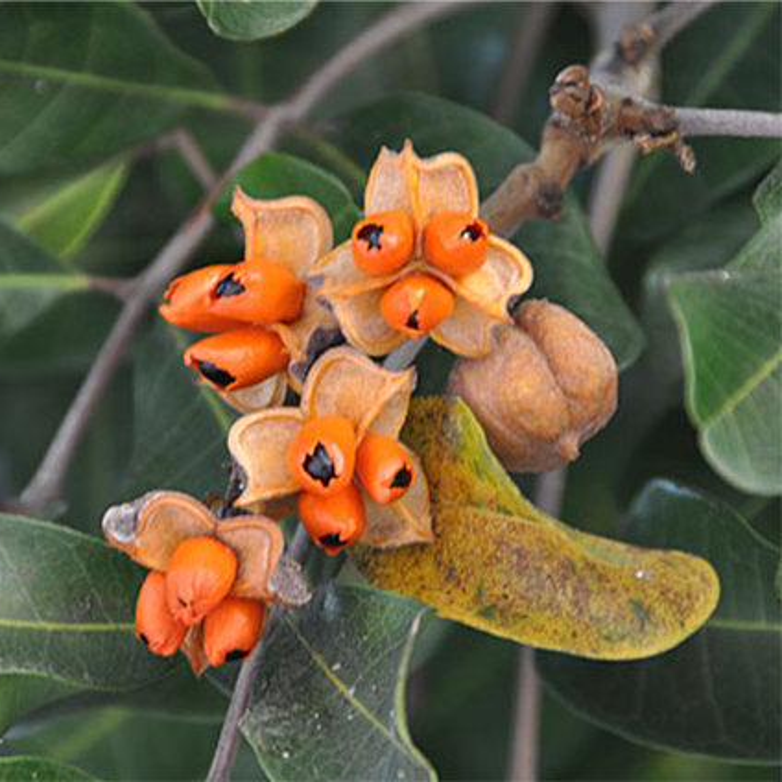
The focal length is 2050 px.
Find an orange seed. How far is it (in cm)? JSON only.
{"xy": [236, 358], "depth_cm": 23.8}
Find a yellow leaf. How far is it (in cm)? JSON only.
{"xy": [530, 557], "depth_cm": 23.1}
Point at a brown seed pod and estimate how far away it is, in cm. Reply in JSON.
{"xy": [539, 388], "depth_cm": 23.2}
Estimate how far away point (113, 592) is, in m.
0.260
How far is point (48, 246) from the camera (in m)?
0.339
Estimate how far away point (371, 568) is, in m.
0.242
